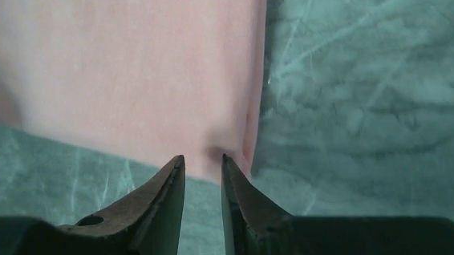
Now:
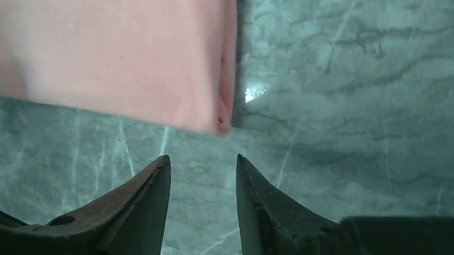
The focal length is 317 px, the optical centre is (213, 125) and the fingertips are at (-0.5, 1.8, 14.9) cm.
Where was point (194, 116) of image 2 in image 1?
[215, 170]
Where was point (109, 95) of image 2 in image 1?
[118, 138]
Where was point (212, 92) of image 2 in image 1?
[235, 150]
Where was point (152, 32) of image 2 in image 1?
[170, 83]
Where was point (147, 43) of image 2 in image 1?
[164, 94]
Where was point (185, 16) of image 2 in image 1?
[209, 73]
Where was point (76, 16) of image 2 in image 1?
[82, 57]
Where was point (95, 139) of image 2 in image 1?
[98, 172]
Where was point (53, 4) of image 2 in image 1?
[55, 41]
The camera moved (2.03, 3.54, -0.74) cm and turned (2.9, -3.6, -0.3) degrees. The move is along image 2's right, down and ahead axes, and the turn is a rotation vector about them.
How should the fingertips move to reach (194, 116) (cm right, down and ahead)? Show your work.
In image 1: (215, 170)
Lens distortion: small
With the camera's turn undone = (215, 170) rotated by (-2.9, 3.6, 0.3) degrees = (235, 187)
Shift in y = 187 - 116 = 71 px
Pixels from centre = 187 - 125 = 62 px
Depth = (focal length * move down - pixels from centre * move ahead) / shift = (317 * 3.54 - 62 * (-0.74)) / 71 = (1122.18 - (-45.88)) / 71 = 1168.06 / 71 = 16.5 cm
Right of the camera = (x - centre x) * depth / focal length = (194 - 213) * 16.5 / 317 = -1.0 cm
Down from the camera = (y - centre y) * depth / focal length = (116 - 125) * 16.5 / 317 = -0.5 cm
From the fingertips = (right, down, depth) - fingertips = (-1.0, -0.5, 16.5) - (-0.5, 1.8, 14.9) = (-0.5, -2.3, 1.6) cm
Between the fingers? no
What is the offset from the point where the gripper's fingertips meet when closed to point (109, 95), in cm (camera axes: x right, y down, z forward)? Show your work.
In image 1: (118, 138)
Lens distortion: small
With the camera's turn undone = (118, 138) rotated by (-2.9, 3.6, 0.3) degrees = (139, 153)
Shift in y = 153 - 95 = 58 px
Pixels from centre = 153 - 125 = 28 px
Depth = (focal length * move down - pixels from centre * move ahead) / shift = (317 * 3.54 - 28 * (-0.74)) / 58 = (1122.18 - (-20.72)) / 58 = 1142.9 / 58 = 19.7 cm
Right of the camera = (x - centre x) * depth / focal length = (109 - 213) * 19.7 / 317 = -6.5 cm
Down from the camera = (y - centre y) * depth / focal length = (95 - 125) * 19.7 / 317 = -1.9 cm
From the fingertips = (right, down, depth) - fingertips = (-6.5, -1.9, 19.7) - (-0.5, 1.8, 14.9) = (-6.0, -3.7, 4.8) cm
Between the fingers? no
